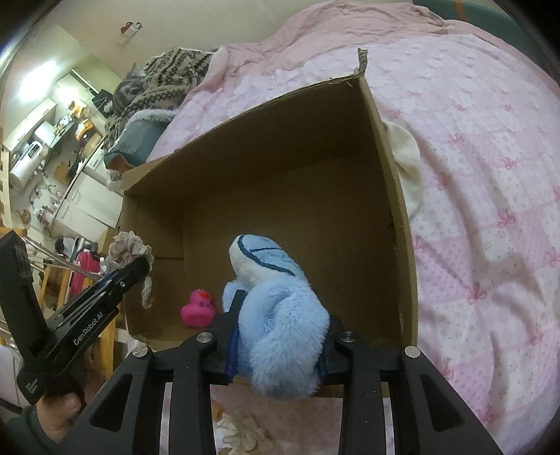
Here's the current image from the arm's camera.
Need depth of the pink duck from the camera. (in m)
=> 0.235m.
What is the depth value of the cream cloth near (408, 165) in m?
=> 0.197m.
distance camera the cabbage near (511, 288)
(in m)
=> I'd need a view that shows the cabbage, and this one doesn't.
